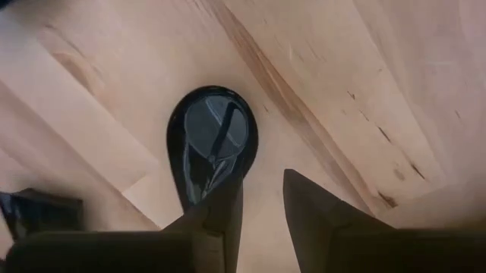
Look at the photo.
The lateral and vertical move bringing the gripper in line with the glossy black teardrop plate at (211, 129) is 1.1 in left and 0.5 in up.
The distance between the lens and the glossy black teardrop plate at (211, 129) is 5.4 in.
